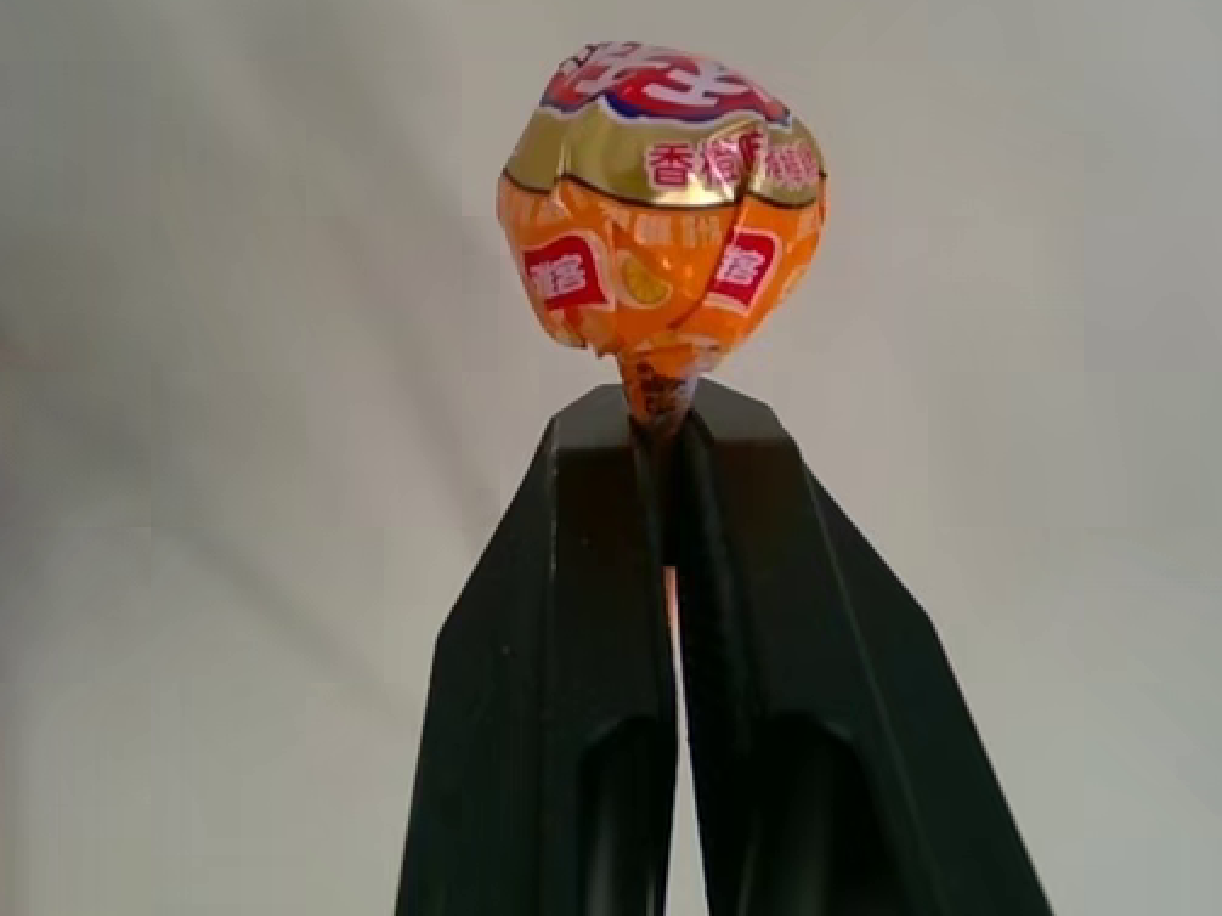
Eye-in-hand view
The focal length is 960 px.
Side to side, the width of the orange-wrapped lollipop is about 0.028 meters.
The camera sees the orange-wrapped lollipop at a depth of 0.079 meters.
